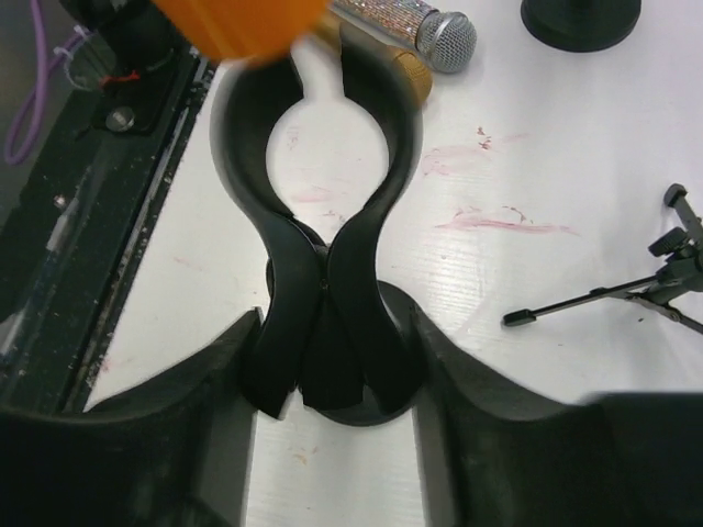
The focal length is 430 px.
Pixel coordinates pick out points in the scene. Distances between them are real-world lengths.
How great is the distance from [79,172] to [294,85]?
386 millimetres

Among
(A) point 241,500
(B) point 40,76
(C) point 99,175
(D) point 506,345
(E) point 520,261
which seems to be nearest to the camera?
(A) point 241,500

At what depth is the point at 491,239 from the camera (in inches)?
13.95

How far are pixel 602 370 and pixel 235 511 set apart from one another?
29.8 cm

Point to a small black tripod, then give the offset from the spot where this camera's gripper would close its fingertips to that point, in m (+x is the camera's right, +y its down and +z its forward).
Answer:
[615, 292], offset (0.177, -0.002, 0.131)

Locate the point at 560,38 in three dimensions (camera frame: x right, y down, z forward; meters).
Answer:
(0.199, -0.219, 0.412)

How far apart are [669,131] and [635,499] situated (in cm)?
45.0

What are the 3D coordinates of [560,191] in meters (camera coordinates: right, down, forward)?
(0.175, -0.063, 0.363)

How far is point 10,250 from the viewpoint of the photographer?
1.300ft

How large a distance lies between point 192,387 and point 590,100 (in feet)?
1.425

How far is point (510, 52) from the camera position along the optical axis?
1.389 ft

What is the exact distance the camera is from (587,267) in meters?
0.338

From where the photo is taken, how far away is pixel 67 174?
0.422m

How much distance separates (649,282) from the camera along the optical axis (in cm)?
26.8

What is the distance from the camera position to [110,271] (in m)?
0.383

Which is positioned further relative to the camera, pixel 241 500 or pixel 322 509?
pixel 322 509

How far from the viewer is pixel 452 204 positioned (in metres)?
0.369

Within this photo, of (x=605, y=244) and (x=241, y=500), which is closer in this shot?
(x=241, y=500)
